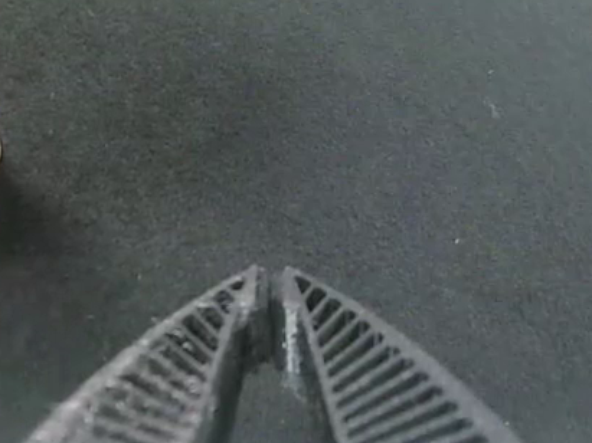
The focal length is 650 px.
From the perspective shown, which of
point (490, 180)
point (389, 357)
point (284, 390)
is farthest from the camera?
point (490, 180)

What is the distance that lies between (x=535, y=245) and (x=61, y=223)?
7.12 inches

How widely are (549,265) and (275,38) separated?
155 millimetres

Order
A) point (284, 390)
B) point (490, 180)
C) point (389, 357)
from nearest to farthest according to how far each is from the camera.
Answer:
point (389, 357)
point (284, 390)
point (490, 180)

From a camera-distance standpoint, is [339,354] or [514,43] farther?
[514,43]

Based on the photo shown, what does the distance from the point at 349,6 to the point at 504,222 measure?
14.1 centimetres

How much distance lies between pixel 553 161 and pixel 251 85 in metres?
0.14

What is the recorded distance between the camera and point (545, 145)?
306 millimetres

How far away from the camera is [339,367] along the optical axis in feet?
0.34

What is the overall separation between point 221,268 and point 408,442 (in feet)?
0.45

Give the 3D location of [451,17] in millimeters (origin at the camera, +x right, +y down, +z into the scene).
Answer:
(86, -112, 352)

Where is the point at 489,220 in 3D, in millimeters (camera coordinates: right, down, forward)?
(79, 0, 266)

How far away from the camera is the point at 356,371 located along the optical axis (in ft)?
0.34

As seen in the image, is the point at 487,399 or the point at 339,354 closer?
the point at 339,354

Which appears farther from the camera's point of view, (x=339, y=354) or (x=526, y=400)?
(x=526, y=400)

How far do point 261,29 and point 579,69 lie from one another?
0.18 meters

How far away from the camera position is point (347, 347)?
4.26 inches

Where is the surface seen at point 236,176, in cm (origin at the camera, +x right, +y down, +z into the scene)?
(-2.2, -1.7, 24.5)

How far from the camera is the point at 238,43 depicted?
0.943 ft

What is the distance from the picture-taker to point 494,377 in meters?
0.23

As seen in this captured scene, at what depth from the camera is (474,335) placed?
233 millimetres

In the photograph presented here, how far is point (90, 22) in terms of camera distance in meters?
0.27

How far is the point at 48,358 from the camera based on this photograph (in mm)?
191
